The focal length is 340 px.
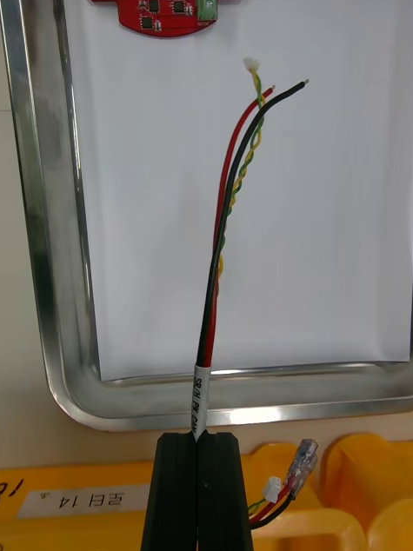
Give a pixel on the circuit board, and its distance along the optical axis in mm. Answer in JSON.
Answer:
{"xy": [167, 13], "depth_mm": 185}

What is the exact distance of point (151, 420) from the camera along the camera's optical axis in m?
0.21

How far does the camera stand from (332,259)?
225 mm

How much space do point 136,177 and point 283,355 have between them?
0.15 metres

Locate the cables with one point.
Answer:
[216, 268]

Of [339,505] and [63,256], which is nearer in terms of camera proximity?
[63,256]

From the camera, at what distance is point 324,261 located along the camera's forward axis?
22.5 cm

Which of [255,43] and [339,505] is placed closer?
[255,43]

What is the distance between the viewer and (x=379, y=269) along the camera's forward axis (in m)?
0.23

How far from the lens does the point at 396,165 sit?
0.713 feet

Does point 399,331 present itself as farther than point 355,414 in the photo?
Yes

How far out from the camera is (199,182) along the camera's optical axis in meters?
0.21

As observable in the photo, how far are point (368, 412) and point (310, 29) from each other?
233mm

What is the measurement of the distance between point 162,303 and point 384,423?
188mm

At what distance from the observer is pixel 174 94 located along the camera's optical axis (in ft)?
0.65

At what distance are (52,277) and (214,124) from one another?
0.13 m

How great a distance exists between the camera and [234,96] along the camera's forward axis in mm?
200

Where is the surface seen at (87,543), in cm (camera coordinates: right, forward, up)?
(-6.1, 17.3, -13.8)

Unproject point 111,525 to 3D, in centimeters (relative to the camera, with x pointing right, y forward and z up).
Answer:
(-5.1, 18.0, -13.3)
